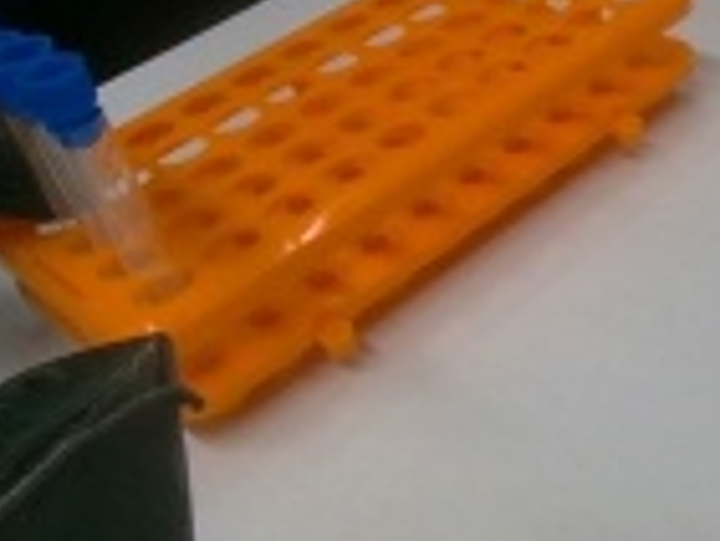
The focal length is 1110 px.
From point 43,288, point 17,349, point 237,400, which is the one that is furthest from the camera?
point 17,349

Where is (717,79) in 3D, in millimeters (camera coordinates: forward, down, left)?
(429, -77, -143)

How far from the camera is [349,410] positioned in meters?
0.340

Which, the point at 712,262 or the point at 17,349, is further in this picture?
the point at 17,349

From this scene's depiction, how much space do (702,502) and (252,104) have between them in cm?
22.5

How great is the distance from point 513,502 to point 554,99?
14.9 cm

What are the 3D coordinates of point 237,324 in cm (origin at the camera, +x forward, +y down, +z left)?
(34.8, 1.7, 3.5)

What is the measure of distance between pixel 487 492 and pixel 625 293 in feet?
0.283

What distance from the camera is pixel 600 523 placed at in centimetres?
27.6

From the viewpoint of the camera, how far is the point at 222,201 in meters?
0.366

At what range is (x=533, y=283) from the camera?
1.190 ft

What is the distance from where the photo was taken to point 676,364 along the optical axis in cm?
31.2

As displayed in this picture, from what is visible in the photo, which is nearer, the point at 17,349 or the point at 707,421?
the point at 707,421

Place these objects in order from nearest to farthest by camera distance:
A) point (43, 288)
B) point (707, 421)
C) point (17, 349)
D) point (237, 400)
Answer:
1. point (707, 421)
2. point (237, 400)
3. point (43, 288)
4. point (17, 349)

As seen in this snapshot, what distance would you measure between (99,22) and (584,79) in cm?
88.2

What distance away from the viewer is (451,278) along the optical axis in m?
0.378

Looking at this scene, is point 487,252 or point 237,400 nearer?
point 237,400

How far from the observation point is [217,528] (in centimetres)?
31.9

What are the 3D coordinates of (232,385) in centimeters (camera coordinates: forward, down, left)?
(33.8, 3.4, 3.5)

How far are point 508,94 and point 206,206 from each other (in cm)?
10.3

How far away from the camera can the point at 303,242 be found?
0.336 metres

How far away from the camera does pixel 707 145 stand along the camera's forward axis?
39.5cm
